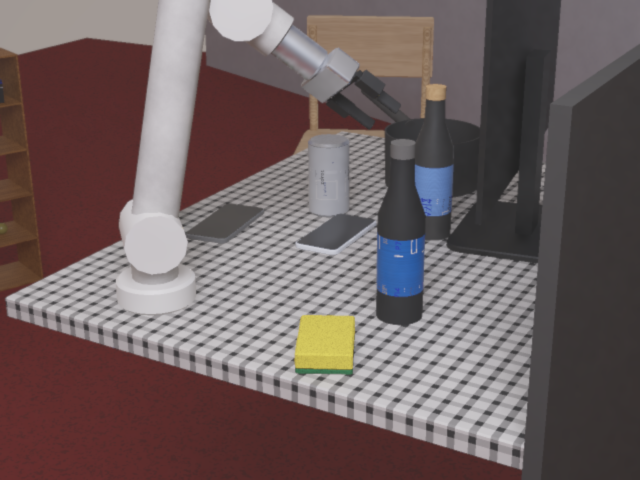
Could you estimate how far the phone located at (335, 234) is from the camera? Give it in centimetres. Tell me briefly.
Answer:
Looks like 159 cm.
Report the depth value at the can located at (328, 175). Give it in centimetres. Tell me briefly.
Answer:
Roughly 165 cm.
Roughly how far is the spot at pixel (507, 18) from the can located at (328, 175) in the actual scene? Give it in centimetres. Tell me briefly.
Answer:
Just about 43 cm.
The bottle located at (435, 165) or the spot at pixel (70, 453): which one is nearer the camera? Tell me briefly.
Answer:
The nearer one is the bottle located at (435, 165).
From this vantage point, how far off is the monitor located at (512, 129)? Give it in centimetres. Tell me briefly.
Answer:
Around 146 cm.
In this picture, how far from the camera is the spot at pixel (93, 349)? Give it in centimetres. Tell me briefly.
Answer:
Roughly 309 cm from the viewpoint.
